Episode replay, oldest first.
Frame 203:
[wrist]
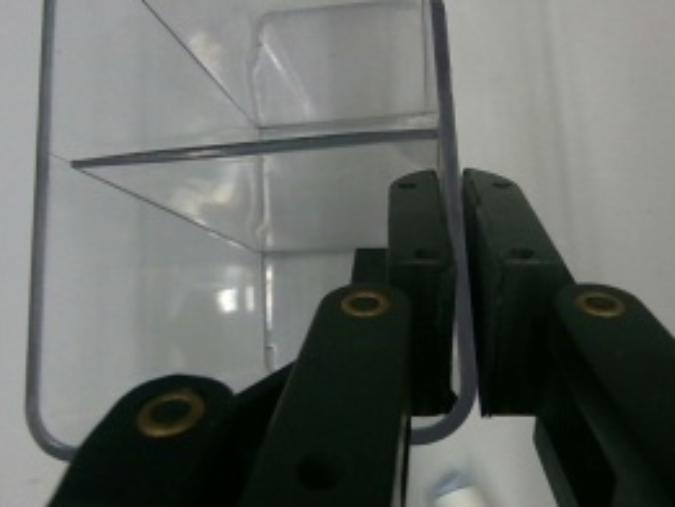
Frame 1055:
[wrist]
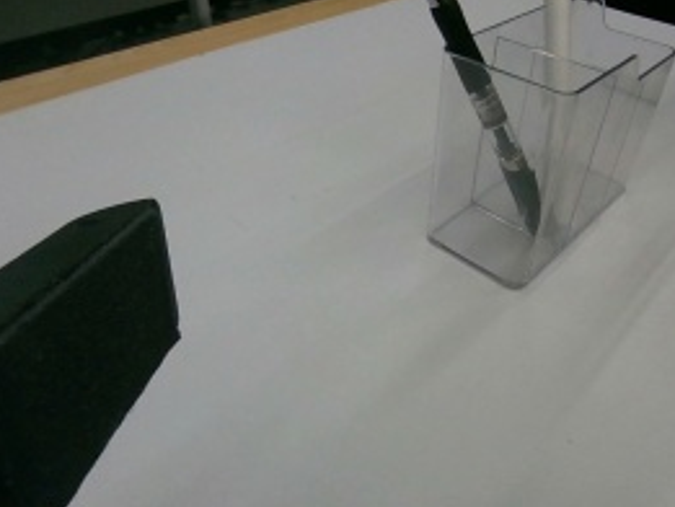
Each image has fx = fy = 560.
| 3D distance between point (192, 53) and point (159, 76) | 0.091 m |
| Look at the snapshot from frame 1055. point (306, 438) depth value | 0.211 m |
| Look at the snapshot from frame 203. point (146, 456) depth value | 0.059 m |
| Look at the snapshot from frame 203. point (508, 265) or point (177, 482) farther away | Point (508, 265) |
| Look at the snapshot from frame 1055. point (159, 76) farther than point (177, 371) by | 0.208 m |
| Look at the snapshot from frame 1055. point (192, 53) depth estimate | 0.524 m |
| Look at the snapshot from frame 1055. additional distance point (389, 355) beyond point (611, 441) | 0.037 m |
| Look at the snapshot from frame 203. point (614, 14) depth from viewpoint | 0.178 m |
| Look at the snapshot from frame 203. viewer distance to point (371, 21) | 0.195 m |
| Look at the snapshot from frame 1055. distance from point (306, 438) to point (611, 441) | 0.115 m |
